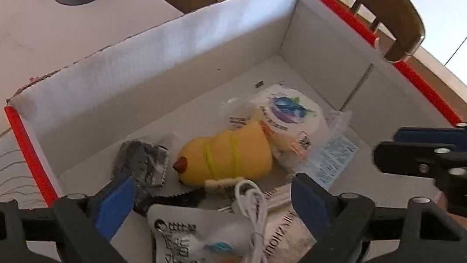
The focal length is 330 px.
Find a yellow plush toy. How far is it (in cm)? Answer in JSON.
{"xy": [230, 155], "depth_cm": 24.2}
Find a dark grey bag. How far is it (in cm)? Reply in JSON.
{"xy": [141, 164], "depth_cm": 24.5}
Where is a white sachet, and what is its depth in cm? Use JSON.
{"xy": [186, 238], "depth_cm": 20.0}
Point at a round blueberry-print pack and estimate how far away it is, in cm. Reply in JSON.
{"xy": [287, 111], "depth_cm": 26.8}
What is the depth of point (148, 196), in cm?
23.4
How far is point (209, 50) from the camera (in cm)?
28.4
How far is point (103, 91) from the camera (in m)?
0.228
